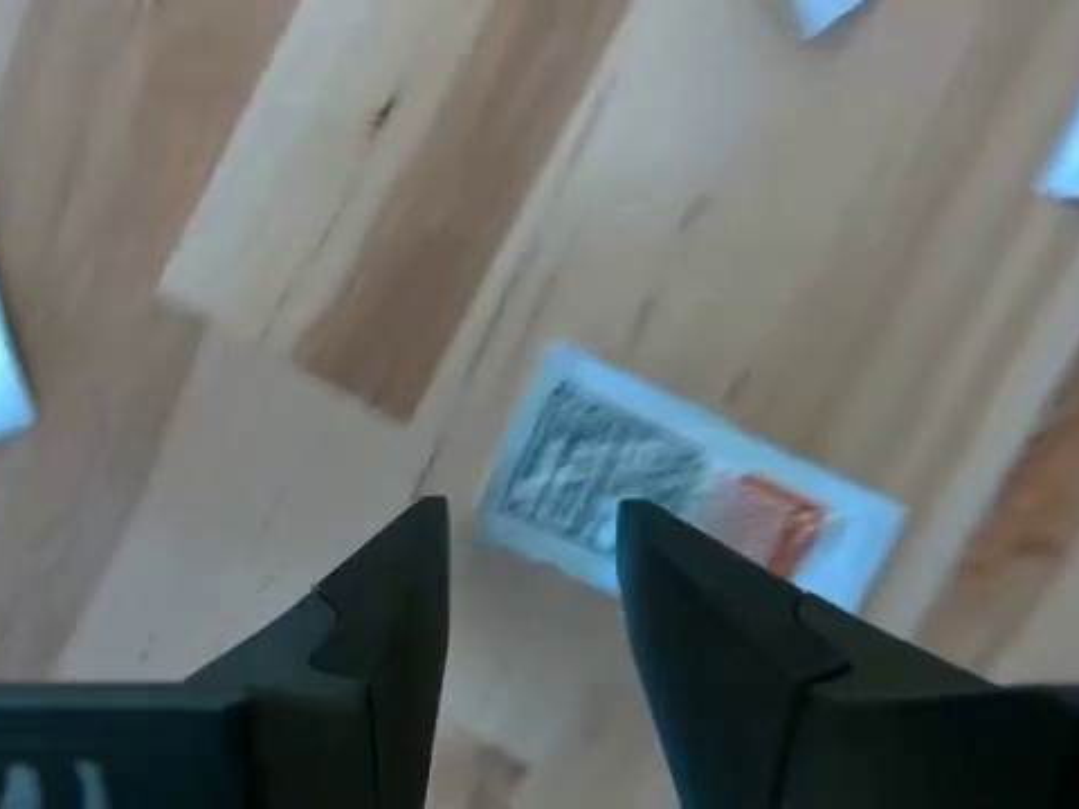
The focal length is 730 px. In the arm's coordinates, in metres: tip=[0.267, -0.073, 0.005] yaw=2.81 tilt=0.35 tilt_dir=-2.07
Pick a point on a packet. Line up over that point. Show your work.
Packet: at (686, 486)
Where the gripper would land: (537, 526)
Offset right in the picture ≈ 0.024 m
Offset up in the picture ≈ 0.006 m
Picture right, in the arm's axes = (cos(yaw), sin(yaw)) = (cos(2.81), sin(2.81)) = (-0.946, 0.326)
Picture up, in the arm's axes = (-sin(yaw), cos(yaw)) = (-0.326, -0.946)
Move = offset right × picture right + offset up × picture up = 0.024 × (-0.946, 0.326) + 0.006 × (-0.326, -0.946) = (-0.025, 0.002) m
Target = tip + move = (0.267, -0.073) + (-0.025, 0.002) = (0.242, -0.071) m
Distance to move = √((-0.025)² + 0.002²) = 0.025 m
Already lined up (within 0.02 m)? 0.025 ≥ 0.02, so no
